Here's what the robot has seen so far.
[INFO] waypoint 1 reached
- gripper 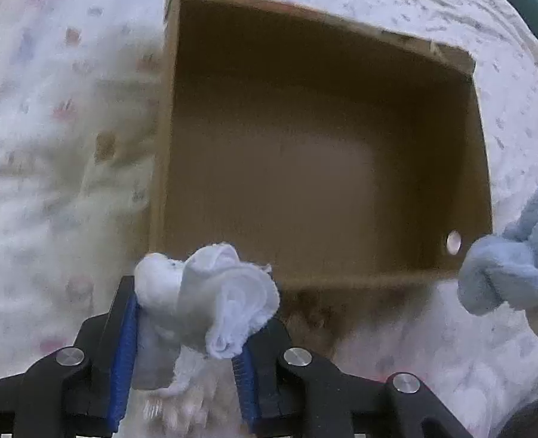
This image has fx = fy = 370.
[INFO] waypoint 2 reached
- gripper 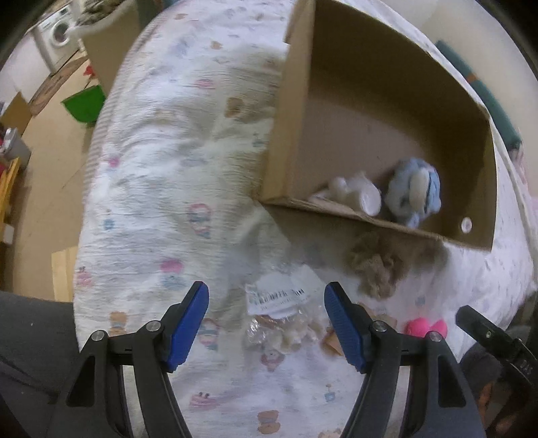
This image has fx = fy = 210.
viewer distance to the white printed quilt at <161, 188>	15.8 centimeters
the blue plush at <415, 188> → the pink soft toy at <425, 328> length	14.9 centimeters
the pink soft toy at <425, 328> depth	15.5 centimeters
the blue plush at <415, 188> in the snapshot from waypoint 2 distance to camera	15.9 centimeters
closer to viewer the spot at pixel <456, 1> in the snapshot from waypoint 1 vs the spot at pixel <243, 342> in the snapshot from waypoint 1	the spot at pixel <243, 342> in the snapshot from waypoint 1
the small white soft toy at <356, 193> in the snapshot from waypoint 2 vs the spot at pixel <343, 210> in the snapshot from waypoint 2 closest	the spot at pixel <343, 210> in the snapshot from waypoint 2
